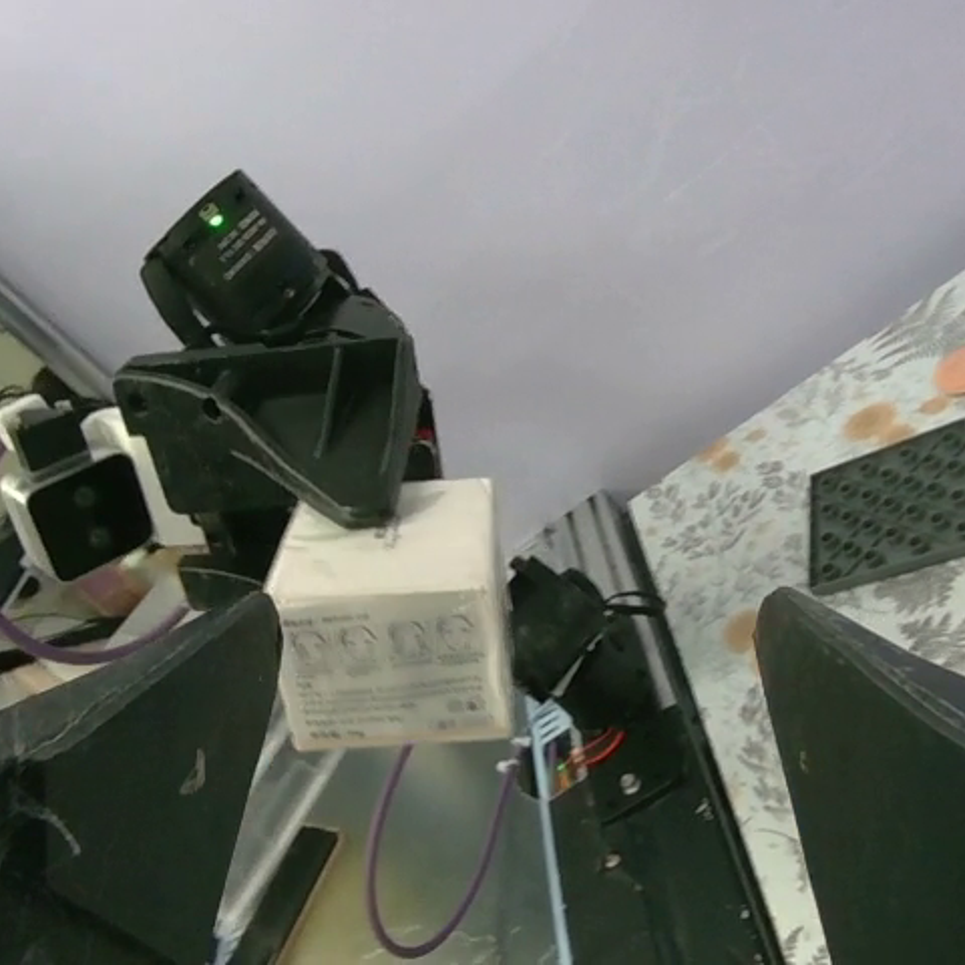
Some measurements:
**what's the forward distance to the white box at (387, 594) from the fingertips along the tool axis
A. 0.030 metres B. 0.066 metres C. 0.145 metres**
A

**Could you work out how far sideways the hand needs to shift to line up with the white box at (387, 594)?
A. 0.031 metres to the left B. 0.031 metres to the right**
A

